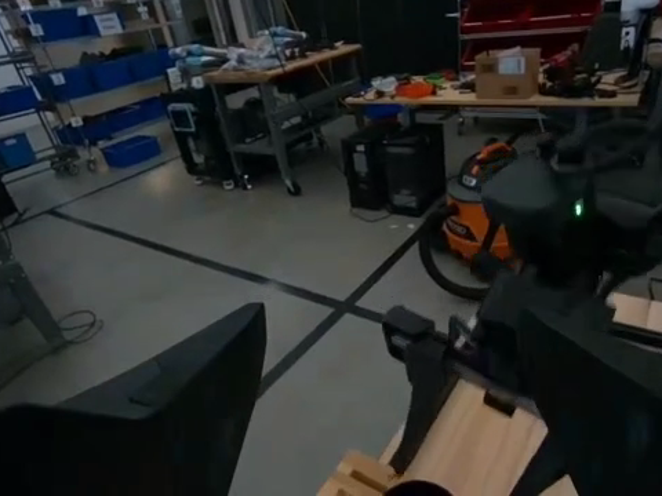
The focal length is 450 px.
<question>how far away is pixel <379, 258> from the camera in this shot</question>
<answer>276.5 cm</answer>
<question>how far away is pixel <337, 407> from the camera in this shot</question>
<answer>181.0 cm</answer>
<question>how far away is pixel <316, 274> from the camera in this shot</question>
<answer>271.2 cm</answer>
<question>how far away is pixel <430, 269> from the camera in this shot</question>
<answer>236.1 cm</answer>
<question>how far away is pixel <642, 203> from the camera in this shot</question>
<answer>29.7 cm</answer>
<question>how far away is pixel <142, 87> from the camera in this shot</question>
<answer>575.9 cm</answer>
